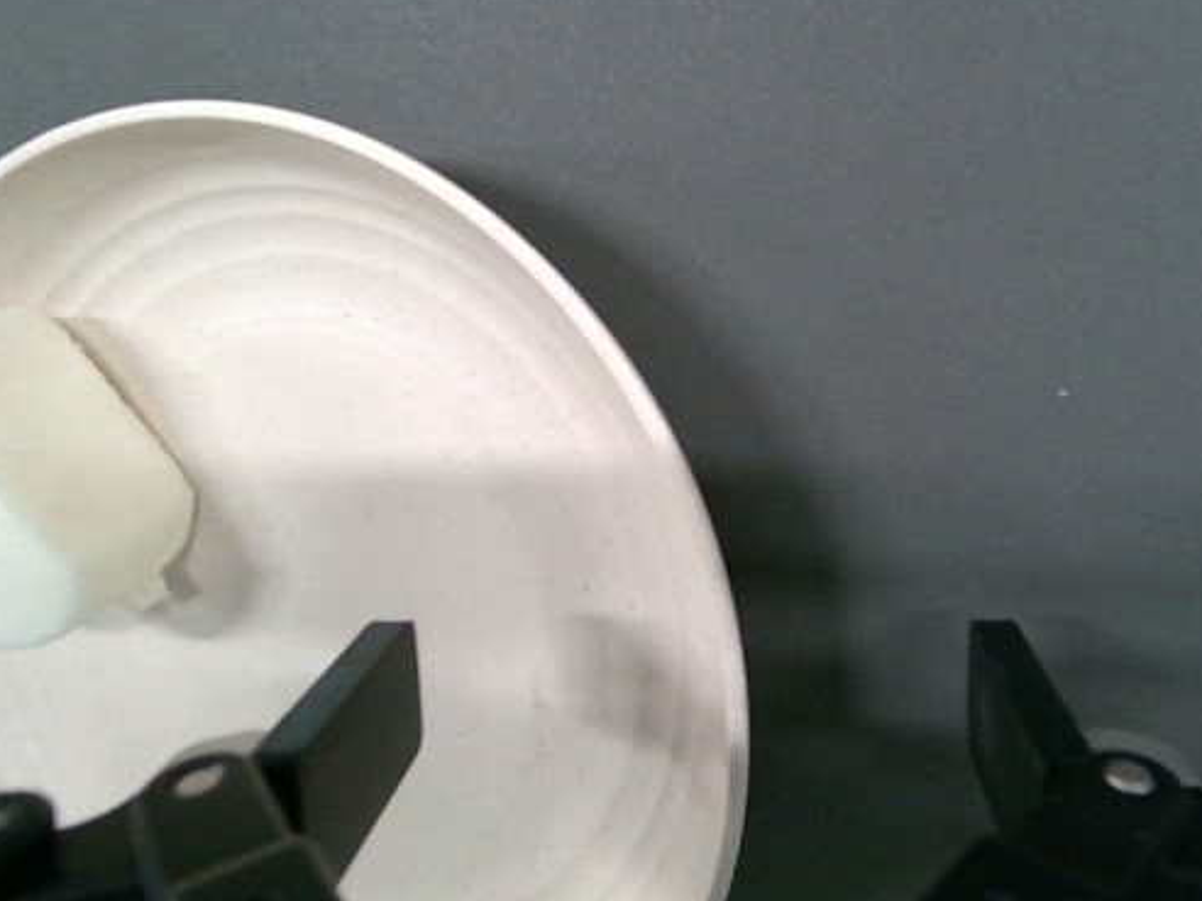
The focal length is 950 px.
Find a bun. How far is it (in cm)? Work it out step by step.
Pixel: (47, 477)
Edges: (72, 338), (72, 628)
Span in the image = 628 − 338 = 290 px
Physical span ≈ 5.4 cm
Depth = focal length × physical span ÷ span in the image = 950 × 5.4 ÷ 290 = 17.7 cm
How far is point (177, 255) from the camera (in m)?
0.18
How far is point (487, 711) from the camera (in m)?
0.17
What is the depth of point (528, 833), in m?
0.17
